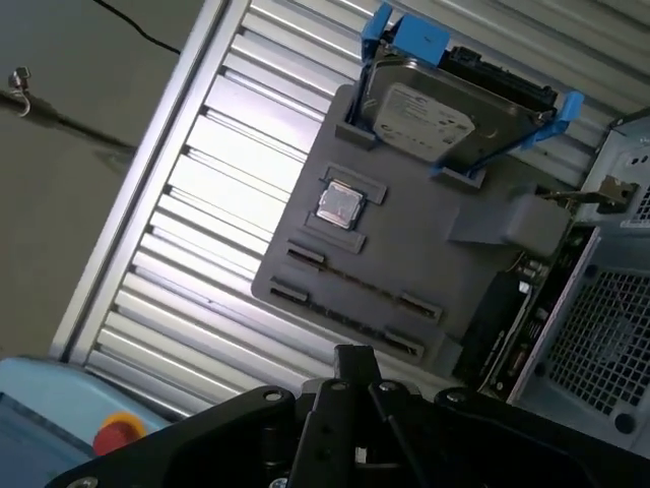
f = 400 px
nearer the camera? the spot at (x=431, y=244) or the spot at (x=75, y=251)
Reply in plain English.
Of the spot at (x=75, y=251) and the spot at (x=431, y=244), the one nearer the lens is the spot at (x=431, y=244).

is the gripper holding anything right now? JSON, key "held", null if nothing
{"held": null}

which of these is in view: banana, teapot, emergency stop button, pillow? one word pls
Button

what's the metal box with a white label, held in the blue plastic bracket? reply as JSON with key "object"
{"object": "hard drive"}

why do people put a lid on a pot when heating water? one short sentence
A lid keeps the heat in so the water boils faster.

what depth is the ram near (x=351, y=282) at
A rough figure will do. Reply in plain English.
The distance from the camera to the ram near (x=351, y=282) is 14 inches.

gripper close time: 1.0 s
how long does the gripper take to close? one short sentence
The gripper takes 1.0 s to close.

